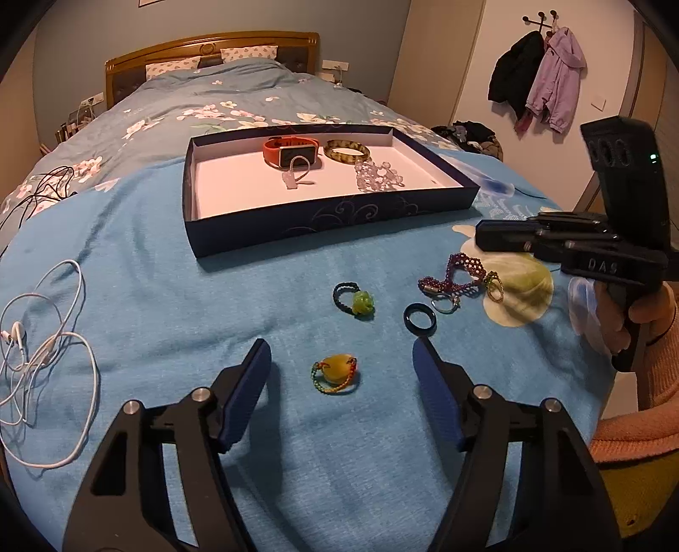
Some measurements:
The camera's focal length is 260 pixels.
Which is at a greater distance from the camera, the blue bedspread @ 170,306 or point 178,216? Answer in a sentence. I'd go with point 178,216.
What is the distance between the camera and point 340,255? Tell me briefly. About 191 mm from the camera.
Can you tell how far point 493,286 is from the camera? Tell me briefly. 197 mm or so.
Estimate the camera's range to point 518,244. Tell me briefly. Somewhere near 145 mm.
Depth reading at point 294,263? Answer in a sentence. The depth is 179 mm.
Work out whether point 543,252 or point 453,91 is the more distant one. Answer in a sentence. Point 453,91 is farther.
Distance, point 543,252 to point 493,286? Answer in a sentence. My estimate is 73 mm.
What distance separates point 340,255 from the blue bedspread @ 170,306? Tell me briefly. 123 mm
